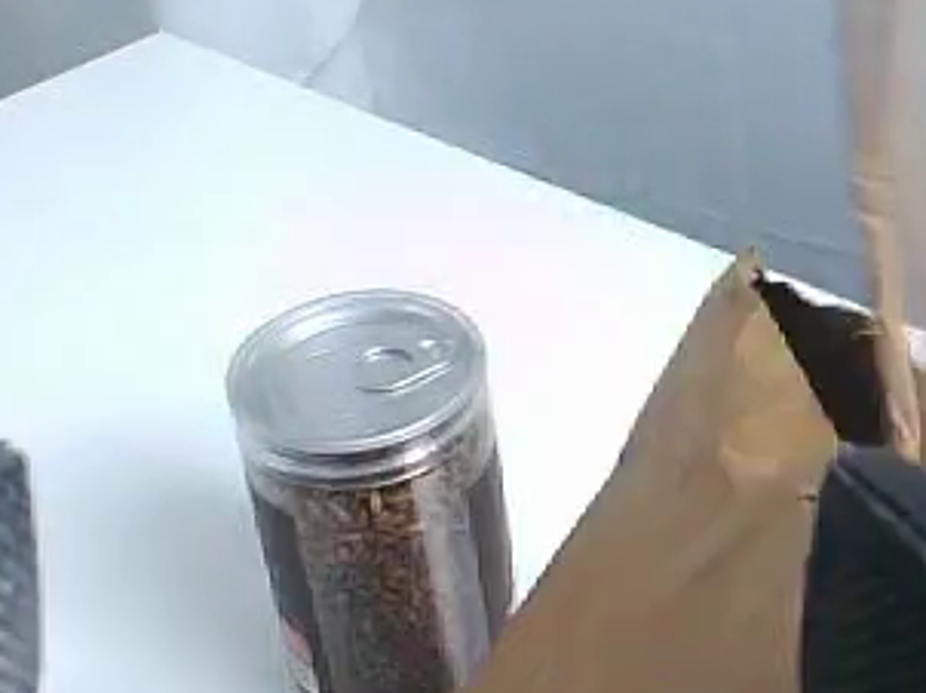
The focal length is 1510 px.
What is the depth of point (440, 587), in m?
0.421
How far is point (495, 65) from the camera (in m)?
1.091
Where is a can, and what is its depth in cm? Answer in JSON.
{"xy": [378, 516], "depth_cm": 40.0}
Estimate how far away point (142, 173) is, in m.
0.830
